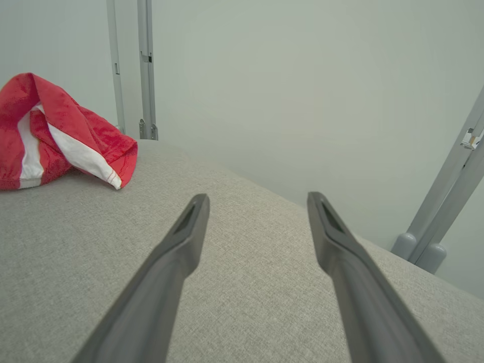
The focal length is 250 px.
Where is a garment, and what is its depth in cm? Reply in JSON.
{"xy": [43, 136], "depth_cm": 31.1}
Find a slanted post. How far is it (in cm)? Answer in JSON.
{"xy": [481, 146], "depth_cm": 44.2}
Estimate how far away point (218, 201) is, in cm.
34.2
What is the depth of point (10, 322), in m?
0.17
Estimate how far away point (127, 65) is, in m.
0.85
